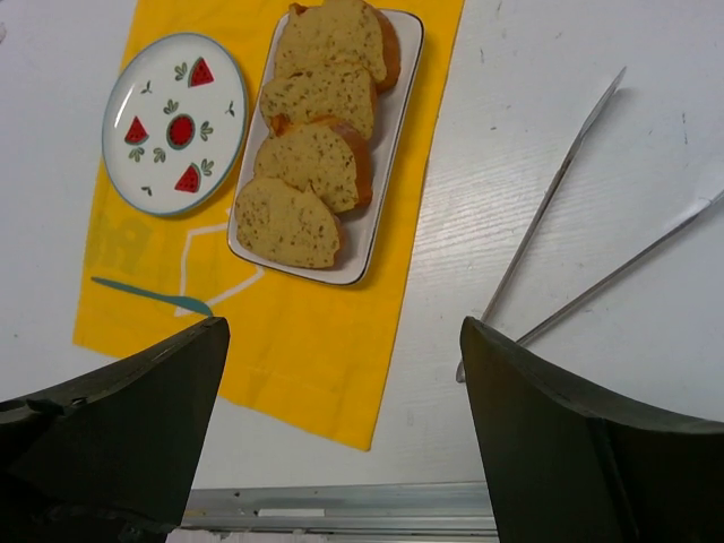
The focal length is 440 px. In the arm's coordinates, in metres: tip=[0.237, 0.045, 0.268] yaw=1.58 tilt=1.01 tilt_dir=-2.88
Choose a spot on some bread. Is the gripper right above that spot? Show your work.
Bread: at (343, 31)
Going straight down, the gripper lands at: (463, 319)
Gap right in the picture ≈ -0.093 m
Gap up in the picture ≈ 0.253 m
Picture right, in the arm's axes = (cos(yaw), sin(yaw)) = (cos(1.58), sin(1.58)) = (-0.009, 1.000)
Picture up, in the arm's axes = (-sin(yaw), cos(yaw)) = (-1.000, -0.009)
Move = gap right · picture right + gap up · picture up = -0.093 · (-0.009, 1.000) + 0.253 · (-1.000, -0.009) = (-0.252, -0.095) m
Goal = tip + move = (0.237, 0.045) + (-0.252, -0.095) = (-0.015, -0.050) m
Length of the move = √((-0.252)² + (-0.095)²) = 0.269 m
Lined up (within 0.02 m)? 0.269 ≥ 0.02, so no
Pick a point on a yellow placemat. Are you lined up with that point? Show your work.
Yellow placemat: at (310, 350)
Going straight down, the gripper lands at: (463, 319)
Gap right in the picture ≈ -0.147 m
Gap up in the picture ≈ -0.032 m
Picture right, in the arm's axes = (cos(yaw), sin(yaw)) = (cos(1.58), sin(1.58)) = (-0.009, 1.000)
Picture up, in the arm's axes = (-sin(yaw), cos(yaw)) = (-1.000, -0.009)
Move = gap right · picture right + gap up · picture up = -0.147 · (-0.009, 1.000) + (-0.032) · (-1.000, -0.009) = (0.033, -0.147) m
Goal = tip + move = (0.237, 0.045) + (0.033, -0.147) = (0.270, -0.102) m
Length of the move = √(0.033² + (-0.147)²) = 0.151 m
Lined up (within 0.02 m)? 0.151 ≥ 0.02, so no
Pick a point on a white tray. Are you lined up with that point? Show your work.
White tray: at (360, 221)
Going straight down, the gripper lands at: (463, 319)
Gap right in the picture ≈ -0.087 m
Gap up in the picture ≈ 0.088 m
Picture right, in the arm's axes = (cos(yaw), sin(yaw)) = (cos(1.58), sin(1.58)) = (-0.009, 1.000)
Picture up, in the arm's axes = (-sin(yaw), cos(yaw)) = (-1.000, -0.009)
Move = gap right · picture right + gap up · picture up = -0.087 · (-0.009, 1.000) + 0.088 · (-1.000, -0.009) = (-0.087, -0.088) m
Goal = tip + move = (0.237, 0.045) + (-0.087, -0.088) = (0.150, -0.043) m
Length of the move = √((-0.087)² + (-0.088)²) = 0.124 m
Lined up (within 0.02 m)? 0.124 ≥ 0.02, so no
